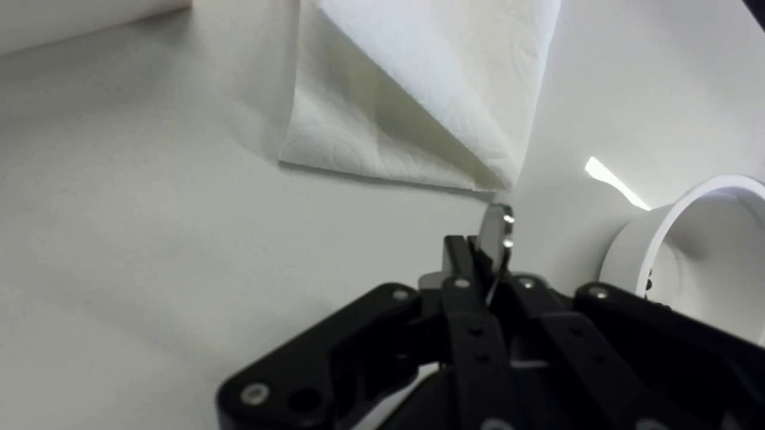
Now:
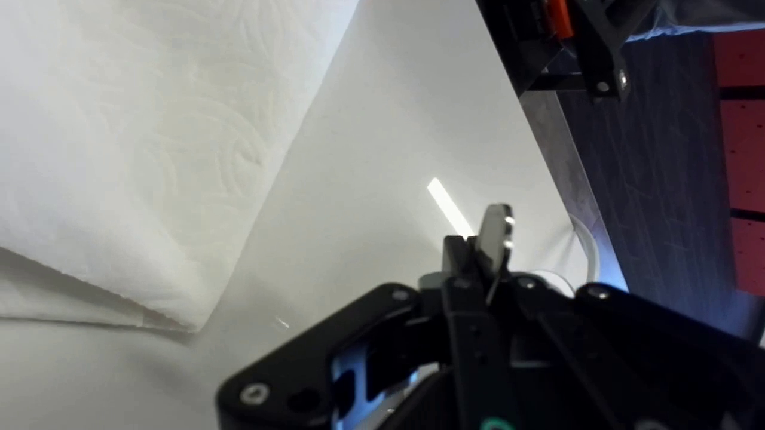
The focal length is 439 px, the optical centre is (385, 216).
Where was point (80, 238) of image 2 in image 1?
[457, 106]
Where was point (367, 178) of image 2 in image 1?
[603, 69]
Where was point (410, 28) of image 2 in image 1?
out of view
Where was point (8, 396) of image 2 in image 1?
[410, 239]
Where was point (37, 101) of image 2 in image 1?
[422, 24]
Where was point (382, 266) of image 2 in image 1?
[628, 146]
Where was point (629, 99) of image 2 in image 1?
out of view
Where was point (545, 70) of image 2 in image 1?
out of view
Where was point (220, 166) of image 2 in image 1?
[512, 61]
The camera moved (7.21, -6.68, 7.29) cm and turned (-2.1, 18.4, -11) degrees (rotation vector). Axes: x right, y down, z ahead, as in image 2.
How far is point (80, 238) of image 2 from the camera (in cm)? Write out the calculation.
In image 1: (457, 106)
Lens distortion: small
With the camera's turn undone = (457, 106) rotated by (2.1, -18.4, 11) degrees = (337, 92)
Parallax in x = 337 - 80 = 257 px
Pixels from centre = 337 - 385 = -48 px
Depth = (focal length * move right - pixels from centre * move ahead) / parallax = (439 * 7.21 - (-48) * 7.29) / 257 = (3165.19 - (-349.92)) / 257 = 3515.11 / 257 = 13.7 cm
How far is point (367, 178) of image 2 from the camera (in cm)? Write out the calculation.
In image 1: (603, 69)
Lens distortion: small
With the camera's turn undone = (603, 69) rotated by (2.1, -18.4, 11) degrees = (471, 95)
Parallax in x = 471 - 367 = 104 px
Pixels from centre = 471 - 385 = 86 px
Depth = (focal length * move right - pixels from centre * move ahead) / parallax = (439 * 7.21 - 86 * 7.29) / 104 = (3165.19 - 626.94) / 104 = 2538.25 / 104 = 24.4 cm
